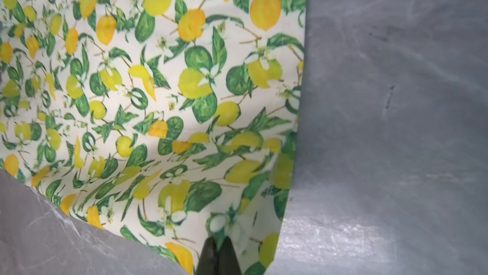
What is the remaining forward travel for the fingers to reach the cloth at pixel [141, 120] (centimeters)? 11.3 cm
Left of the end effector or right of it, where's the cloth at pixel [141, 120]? left
